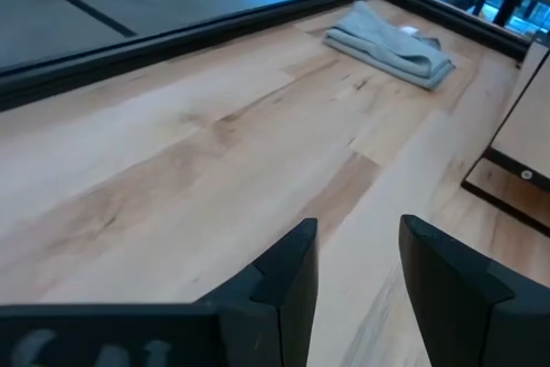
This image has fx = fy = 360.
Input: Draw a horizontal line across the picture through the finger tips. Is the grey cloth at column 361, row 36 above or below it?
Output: Above.
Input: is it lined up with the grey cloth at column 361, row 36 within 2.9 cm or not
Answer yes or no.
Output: No.
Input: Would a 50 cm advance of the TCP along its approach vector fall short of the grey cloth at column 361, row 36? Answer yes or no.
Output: No.
